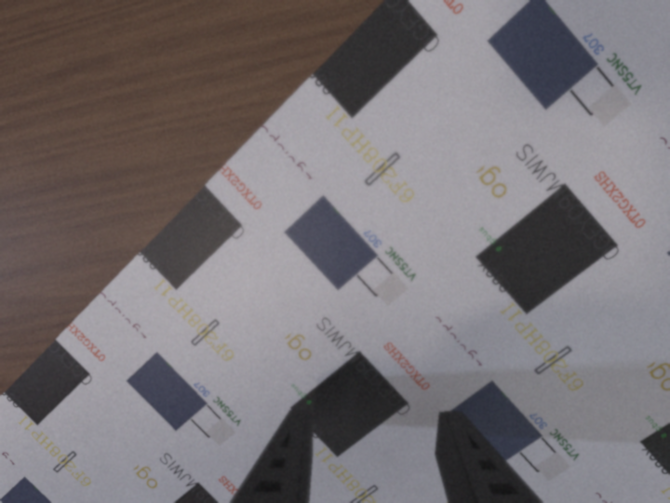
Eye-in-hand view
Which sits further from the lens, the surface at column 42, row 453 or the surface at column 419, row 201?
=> The surface at column 42, row 453
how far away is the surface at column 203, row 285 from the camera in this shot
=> Approx. 4.8 in
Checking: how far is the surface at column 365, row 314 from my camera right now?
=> Approx. 4.6 in
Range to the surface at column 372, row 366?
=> Approx. 4.7 in
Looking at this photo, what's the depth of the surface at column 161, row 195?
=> Approx. 4.6 in
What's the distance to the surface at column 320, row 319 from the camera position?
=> Approx. 4.7 in
